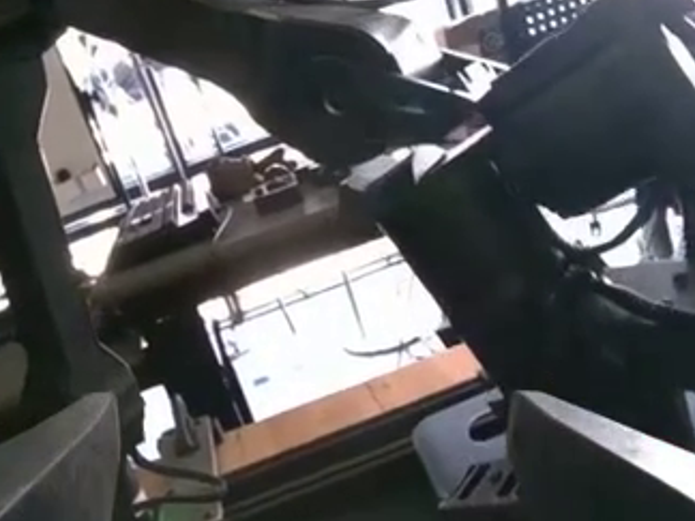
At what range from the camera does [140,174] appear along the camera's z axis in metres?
2.879

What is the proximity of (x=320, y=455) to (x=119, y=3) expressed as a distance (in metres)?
0.371

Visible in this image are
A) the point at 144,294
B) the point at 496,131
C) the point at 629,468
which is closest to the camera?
the point at 629,468

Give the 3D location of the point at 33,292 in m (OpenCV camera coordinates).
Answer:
(-0.201, 0.020, 0.422)

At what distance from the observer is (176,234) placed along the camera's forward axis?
0.891 m

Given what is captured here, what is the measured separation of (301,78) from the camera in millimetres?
293

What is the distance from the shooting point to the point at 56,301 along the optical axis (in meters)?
0.429

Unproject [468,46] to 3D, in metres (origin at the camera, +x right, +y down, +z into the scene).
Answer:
(0.344, -0.626, 2.143)

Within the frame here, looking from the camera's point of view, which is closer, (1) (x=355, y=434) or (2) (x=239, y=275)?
(1) (x=355, y=434)

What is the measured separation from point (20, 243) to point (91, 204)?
100.40 inches

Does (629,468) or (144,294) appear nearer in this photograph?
(629,468)

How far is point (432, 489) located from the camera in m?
0.499

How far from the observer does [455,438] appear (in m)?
0.438

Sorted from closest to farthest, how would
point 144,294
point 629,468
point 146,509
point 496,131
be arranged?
point 629,468, point 496,131, point 146,509, point 144,294

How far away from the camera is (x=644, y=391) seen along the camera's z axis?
0.285 metres

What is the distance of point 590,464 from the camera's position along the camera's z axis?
8.6cm

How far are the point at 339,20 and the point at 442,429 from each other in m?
0.264

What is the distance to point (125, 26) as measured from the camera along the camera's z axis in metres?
0.330

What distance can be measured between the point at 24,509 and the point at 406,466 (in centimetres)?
48.1

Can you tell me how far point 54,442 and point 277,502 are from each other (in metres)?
0.457

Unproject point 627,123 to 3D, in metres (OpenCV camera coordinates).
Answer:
(0.095, -0.047, 0.255)

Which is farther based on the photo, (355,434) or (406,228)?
(355,434)

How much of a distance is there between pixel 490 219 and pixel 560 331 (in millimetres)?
53
